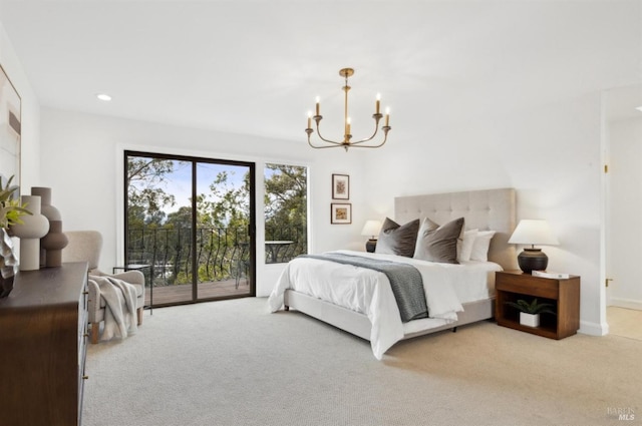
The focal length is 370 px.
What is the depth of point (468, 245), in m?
4.367
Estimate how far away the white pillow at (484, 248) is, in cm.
438.7
